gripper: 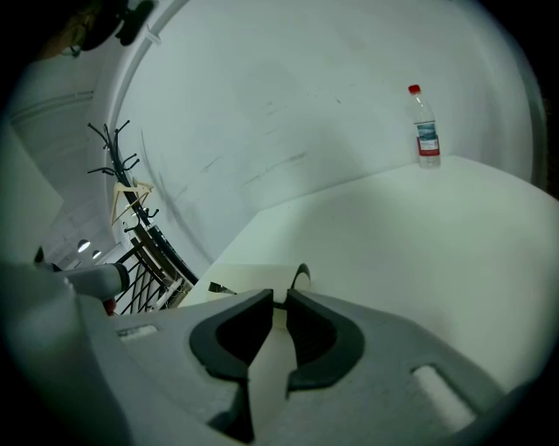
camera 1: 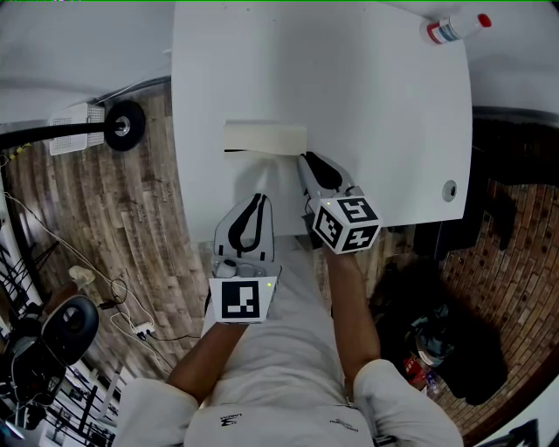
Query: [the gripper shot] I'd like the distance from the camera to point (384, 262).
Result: Roughly 14.1 cm.
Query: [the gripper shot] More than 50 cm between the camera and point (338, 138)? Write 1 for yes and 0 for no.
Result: 0
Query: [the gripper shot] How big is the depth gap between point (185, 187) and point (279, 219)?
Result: Roughly 25.0 cm.
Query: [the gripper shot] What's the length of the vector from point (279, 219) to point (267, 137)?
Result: Roughly 29.2 cm.
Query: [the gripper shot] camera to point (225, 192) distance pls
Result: Roughly 58.3 cm.
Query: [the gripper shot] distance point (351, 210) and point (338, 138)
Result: Roughly 25.4 cm.
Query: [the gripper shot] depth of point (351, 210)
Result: Roughly 27.0 cm.
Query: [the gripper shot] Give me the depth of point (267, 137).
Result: Roughly 42.0 cm.
